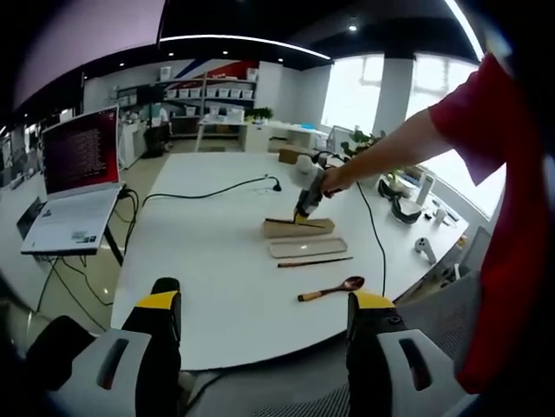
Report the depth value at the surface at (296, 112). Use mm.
5578 mm.
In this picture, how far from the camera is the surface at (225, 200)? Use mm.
658 mm.
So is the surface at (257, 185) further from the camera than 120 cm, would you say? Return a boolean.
False
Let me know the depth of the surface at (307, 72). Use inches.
185.1 in.
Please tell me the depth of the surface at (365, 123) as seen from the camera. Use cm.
300.8 cm.
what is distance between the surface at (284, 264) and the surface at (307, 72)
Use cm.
641.4 cm.
